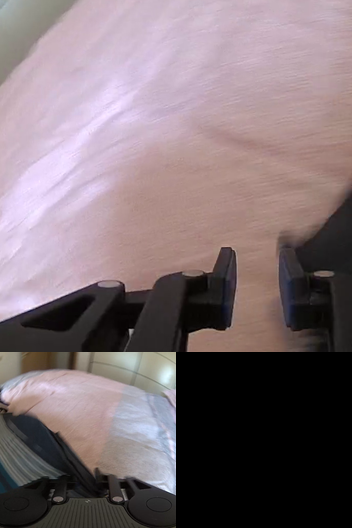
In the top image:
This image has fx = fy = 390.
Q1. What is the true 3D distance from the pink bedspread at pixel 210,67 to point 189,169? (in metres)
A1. Somewhere around 0.116 metres.

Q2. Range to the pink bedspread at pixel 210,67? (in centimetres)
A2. That's 34.7 centimetres.

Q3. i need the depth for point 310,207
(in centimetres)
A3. Estimated at 19.6 centimetres.

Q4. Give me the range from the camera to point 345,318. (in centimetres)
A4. Close to 7.3 centimetres.

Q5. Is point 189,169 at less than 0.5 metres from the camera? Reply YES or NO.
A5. YES

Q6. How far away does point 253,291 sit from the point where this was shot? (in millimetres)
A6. Maybe 191 millimetres.

